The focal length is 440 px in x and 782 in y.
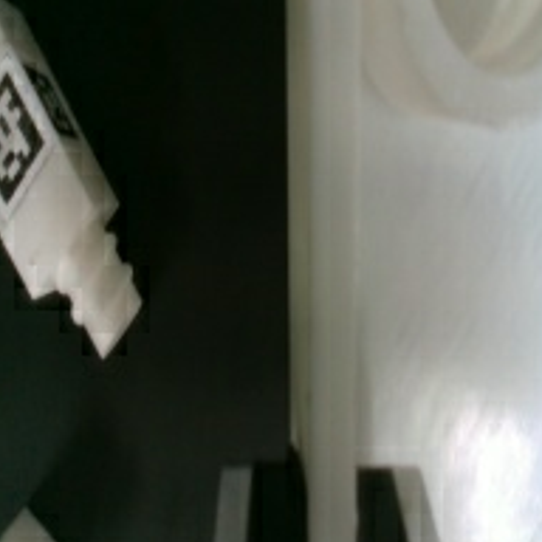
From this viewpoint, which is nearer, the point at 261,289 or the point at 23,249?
the point at 23,249

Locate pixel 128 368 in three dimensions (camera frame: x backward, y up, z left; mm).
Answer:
(-202, -24, 63)

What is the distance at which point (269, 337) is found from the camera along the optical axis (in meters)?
0.201

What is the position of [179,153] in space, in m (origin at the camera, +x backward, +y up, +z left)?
(-0.198, 0.029, 0.040)

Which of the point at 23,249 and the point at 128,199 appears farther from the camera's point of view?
the point at 128,199

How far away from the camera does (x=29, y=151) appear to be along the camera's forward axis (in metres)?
0.169

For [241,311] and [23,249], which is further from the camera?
[241,311]

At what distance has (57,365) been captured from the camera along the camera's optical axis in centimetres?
20.2

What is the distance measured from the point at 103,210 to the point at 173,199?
0.029 meters

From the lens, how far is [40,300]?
20.1cm

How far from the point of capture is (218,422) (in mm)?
203

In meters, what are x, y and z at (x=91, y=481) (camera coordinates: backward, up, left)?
(-0.204, -0.053, 0.080)

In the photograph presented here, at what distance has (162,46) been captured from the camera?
19.6 centimetres

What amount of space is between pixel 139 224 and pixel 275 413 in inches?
3.02

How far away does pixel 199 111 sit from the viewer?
0.646 ft

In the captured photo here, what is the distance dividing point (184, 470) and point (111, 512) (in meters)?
0.034

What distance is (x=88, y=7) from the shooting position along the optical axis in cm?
19.5

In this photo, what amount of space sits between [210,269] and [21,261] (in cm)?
7.2

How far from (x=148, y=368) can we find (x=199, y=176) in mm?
53

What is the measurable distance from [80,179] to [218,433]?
0.274 ft

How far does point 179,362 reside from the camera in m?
0.202
